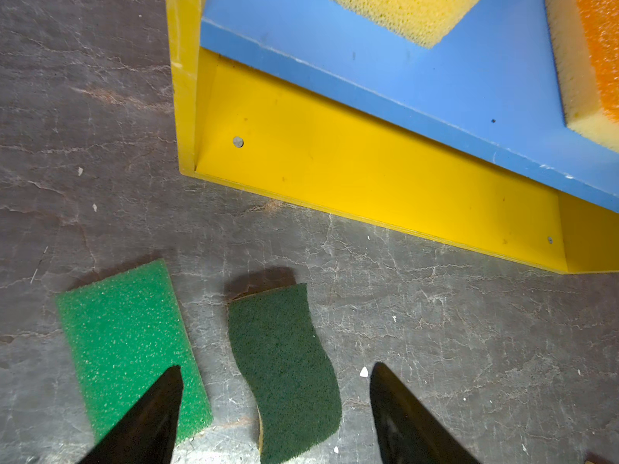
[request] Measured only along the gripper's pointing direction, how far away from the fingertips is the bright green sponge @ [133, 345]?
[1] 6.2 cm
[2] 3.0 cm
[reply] 1
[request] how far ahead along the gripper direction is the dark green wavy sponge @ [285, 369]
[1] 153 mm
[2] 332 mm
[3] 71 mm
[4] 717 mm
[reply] 3
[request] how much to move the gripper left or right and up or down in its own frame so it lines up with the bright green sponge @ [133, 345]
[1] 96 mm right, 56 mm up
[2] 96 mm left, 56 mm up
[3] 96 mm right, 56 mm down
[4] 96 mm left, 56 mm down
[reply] 4
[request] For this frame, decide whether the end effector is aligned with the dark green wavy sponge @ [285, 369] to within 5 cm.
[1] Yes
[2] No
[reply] 2
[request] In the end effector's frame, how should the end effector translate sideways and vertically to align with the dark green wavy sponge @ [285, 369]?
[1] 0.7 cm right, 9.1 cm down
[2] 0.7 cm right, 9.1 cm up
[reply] 1
